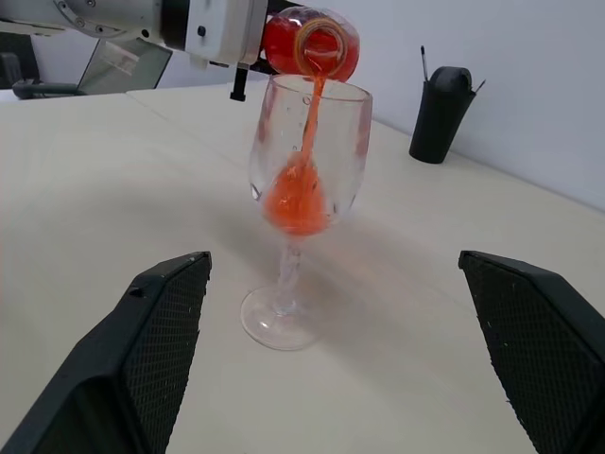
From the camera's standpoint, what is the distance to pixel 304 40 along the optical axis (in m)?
0.21

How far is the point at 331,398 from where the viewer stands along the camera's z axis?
0.24 m

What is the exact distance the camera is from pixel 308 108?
0.18 meters

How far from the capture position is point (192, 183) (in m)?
0.45

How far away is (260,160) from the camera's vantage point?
21.0cm

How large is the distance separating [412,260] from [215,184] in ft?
0.80

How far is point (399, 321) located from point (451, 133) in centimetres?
38.8

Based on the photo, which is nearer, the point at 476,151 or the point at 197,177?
the point at 197,177

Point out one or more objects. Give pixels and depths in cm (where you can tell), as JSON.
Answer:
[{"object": "bottle", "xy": [312, 41], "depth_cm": 21.4}, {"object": "stemmed wine glass", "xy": [304, 180]}]

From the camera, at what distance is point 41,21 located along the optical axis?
9.16 inches

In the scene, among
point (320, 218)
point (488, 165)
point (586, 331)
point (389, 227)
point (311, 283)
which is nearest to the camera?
point (586, 331)

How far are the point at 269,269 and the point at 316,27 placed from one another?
0.20 meters

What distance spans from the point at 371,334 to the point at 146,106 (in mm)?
571

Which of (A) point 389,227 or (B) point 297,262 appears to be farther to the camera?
(A) point 389,227

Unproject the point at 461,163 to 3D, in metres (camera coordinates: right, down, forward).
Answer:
(0.276, -0.111, 0.636)

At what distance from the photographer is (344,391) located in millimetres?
246

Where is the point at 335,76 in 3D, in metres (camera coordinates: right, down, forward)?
(0.021, -0.092, 0.225)

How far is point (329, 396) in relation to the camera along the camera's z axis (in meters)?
0.24
